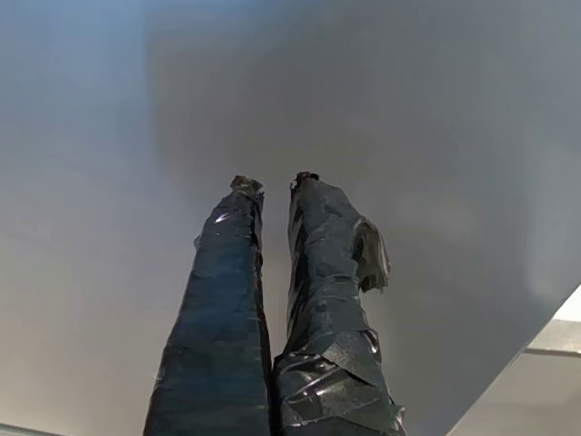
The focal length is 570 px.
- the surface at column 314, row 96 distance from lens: 6 in
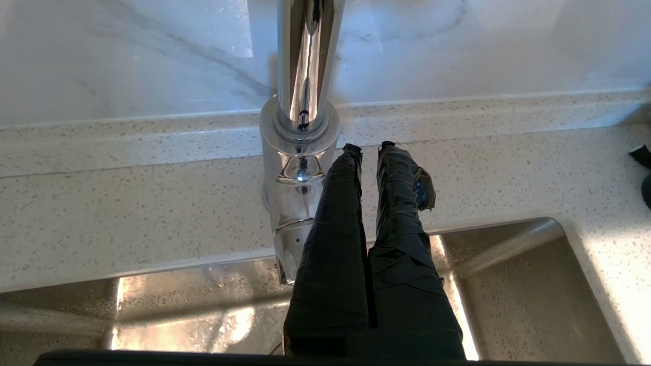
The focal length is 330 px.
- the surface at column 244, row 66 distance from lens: 9 in
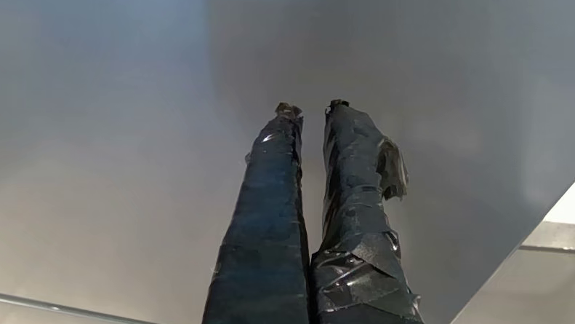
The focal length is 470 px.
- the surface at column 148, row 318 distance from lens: 13 in
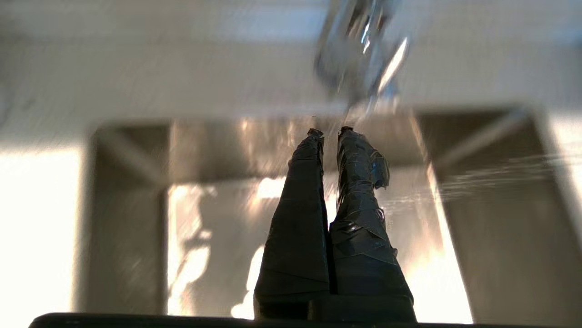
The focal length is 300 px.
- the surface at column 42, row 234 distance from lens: 9 in
